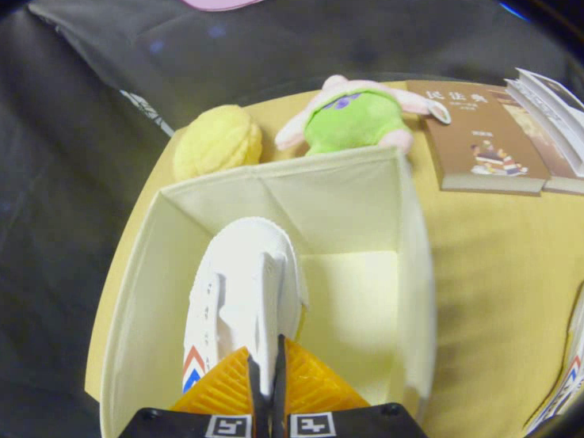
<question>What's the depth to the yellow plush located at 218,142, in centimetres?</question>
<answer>39 cm</answer>
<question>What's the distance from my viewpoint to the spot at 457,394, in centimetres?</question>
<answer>17 cm</answer>
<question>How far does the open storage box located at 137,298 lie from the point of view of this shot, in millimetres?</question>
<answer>187 mm</answer>
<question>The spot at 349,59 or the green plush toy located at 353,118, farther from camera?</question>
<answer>the spot at 349,59</answer>
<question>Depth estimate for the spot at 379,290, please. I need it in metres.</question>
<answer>0.26 m</answer>
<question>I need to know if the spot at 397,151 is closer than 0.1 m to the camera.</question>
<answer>no</answer>
